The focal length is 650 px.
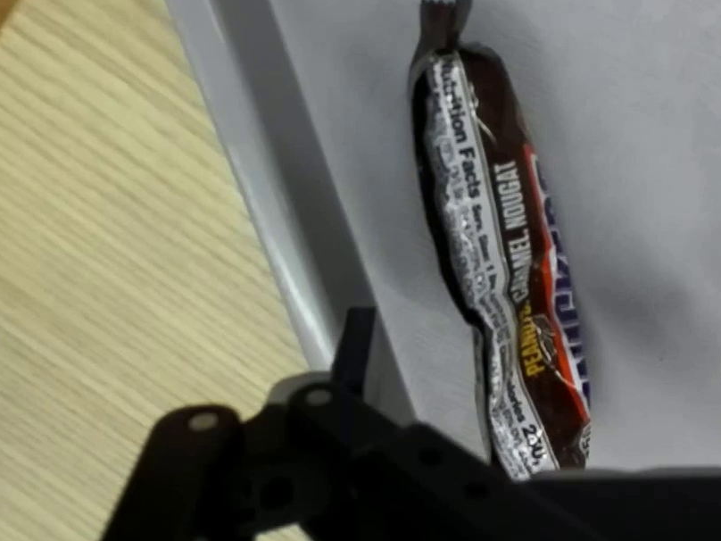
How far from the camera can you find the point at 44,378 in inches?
8.43

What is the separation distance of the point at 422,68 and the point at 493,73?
1.6 cm

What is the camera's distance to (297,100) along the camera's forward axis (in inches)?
6.80

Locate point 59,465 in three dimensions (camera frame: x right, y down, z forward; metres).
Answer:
(-0.096, 0.063, 0.223)

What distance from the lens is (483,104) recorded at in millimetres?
139

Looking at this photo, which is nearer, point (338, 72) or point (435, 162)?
point (435, 162)

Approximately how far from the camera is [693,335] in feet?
0.589

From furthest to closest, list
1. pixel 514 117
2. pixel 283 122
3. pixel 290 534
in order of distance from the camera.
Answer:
1. pixel 290 534
2. pixel 283 122
3. pixel 514 117

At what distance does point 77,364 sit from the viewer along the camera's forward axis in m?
0.211

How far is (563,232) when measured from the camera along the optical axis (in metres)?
0.176

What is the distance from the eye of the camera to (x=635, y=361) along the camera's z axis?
0.184 meters

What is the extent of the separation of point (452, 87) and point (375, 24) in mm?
40

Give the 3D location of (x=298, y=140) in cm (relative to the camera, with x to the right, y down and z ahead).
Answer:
(-1.6, -3.4, 17.3)

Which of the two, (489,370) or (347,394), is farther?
(489,370)

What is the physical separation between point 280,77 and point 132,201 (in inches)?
2.27

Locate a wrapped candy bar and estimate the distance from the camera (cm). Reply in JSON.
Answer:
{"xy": [506, 273], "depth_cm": 15.4}

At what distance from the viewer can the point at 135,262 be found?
0.198 m

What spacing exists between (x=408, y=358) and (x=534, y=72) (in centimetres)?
8.8
